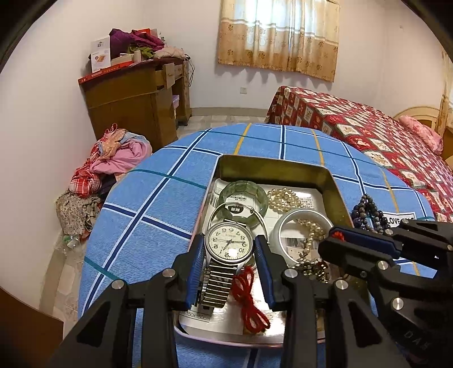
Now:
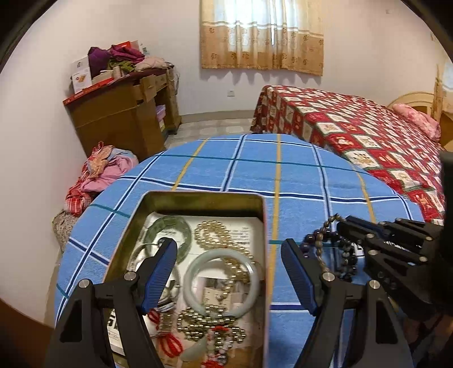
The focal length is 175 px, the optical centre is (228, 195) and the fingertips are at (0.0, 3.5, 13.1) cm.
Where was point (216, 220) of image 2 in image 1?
[284, 188]
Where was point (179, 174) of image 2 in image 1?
[235, 149]
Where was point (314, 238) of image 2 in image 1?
[358, 210]
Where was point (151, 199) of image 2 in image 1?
[223, 164]
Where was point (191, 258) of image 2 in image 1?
[268, 220]
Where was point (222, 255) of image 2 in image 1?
[302, 214]
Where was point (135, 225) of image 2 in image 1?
[210, 185]
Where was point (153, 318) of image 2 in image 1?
[244, 280]
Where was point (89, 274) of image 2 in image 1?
[141, 243]
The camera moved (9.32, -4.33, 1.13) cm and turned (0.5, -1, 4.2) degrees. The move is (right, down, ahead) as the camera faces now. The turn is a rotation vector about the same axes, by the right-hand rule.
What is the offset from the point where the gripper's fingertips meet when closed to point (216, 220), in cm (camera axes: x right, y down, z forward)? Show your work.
Same point in image 1: (284, 188)
Lens distortion: small
Corrected for the turn = (284, 188) rotated by (-0.5, 1, -4.2) degrees = (287, 185)
Shift in x = 287 − 216 = 71 px
Pixels from centre = 287 − 228 = 59 px
Depth = (focal length × move right − pixels from centre × move ahead) ÷ shift = (175 × 9.32 − 59 × 1.13) ÷ 71 = (1631 − 66.67) ÷ 71 = 1564.33 ÷ 71 = 22.0 cm
Right of the camera = (x − centre x) × depth ÷ focal length = (216 − 228) × 22.0 ÷ 175 = -1.5 cm
Down from the camera = (y − centre y) × depth ÷ focal length = (220 − 195) × 22.0 ÷ 175 = 3.1 cm
From the fingertips = (right, down, depth) − fingertips = (-1.5, 3.1, 22.0) − (0.0, 3.5, 13.1) = (-1.5, -0.4, 8.9) cm
Between the fingers? no
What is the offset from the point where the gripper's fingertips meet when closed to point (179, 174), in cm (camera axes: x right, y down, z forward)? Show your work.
Same point in image 1: (235, 149)
Lens distortion: small
Corrected for the turn = (235, 149) rotated by (-0.5, 1, -4.2) degrees = (235, 150)
Shift in x = 235 − 179 = 56 px
Pixels from centre = 235 − 228 = 7 px
Depth = (focal length × move right − pixels from centre × move ahead) ÷ shift = (175 × 9.32 − 7 × 1.13) ÷ 56 = (1631 − 7.91) ÷ 56 = 1623.09 ÷ 56 = 29.0 cm
Right of the camera ≈ -8.3 cm
Down from the camera ≈ -3.6 cm
From the fingertips = (right, down, depth) − fingertips = (-8.3, -3.6, 29.0) − (0.0, 3.5, 13.1) = (-8.3, -7.1, 15.9) cm
Between the fingers? no
